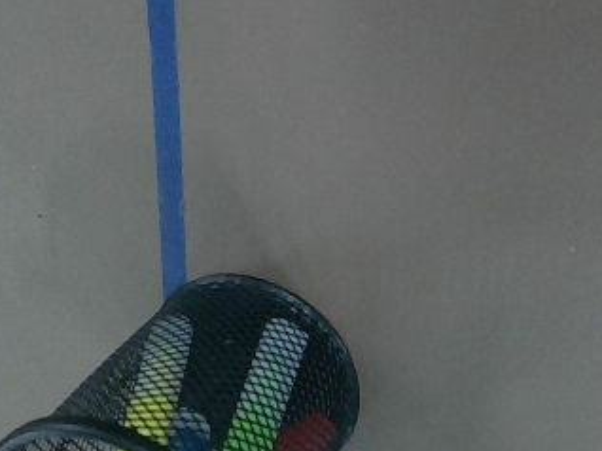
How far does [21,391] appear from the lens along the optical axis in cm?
36.9

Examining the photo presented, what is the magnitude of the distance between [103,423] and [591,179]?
15.0 centimetres

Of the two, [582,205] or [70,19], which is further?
[70,19]

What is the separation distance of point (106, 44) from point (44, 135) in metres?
0.05

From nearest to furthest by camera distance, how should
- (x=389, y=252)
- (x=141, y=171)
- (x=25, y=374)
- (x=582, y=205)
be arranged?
(x=582, y=205) → (x=389, y=252) → (x=141, y=171) → (x=25, y=374)

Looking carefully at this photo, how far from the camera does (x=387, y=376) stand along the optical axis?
11.80 inches

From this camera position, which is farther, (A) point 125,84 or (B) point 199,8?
(A) point 125,84

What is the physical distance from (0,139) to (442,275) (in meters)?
0.17

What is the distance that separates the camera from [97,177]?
0.31 metres

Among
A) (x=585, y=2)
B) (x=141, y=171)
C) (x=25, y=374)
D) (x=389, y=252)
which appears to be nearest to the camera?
(x=585, y=2)

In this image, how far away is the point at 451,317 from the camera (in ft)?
0.93

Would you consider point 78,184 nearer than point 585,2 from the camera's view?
No

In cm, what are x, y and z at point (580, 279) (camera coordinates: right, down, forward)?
(8.2, 1.6, 26.2)

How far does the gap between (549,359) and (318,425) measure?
0.07 meters

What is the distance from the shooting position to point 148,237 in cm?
31.3

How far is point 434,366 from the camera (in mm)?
292

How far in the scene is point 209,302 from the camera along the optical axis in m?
0.29

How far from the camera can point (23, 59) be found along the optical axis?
30.2cm

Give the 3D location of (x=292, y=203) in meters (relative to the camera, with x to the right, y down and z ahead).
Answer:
(-0.003, -0.007, 0.286)

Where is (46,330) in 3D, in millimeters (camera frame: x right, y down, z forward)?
(-103, 42, 350)

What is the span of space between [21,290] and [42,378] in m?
0.04

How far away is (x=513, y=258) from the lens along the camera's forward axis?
0.27 meters

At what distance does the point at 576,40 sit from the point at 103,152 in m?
0.16
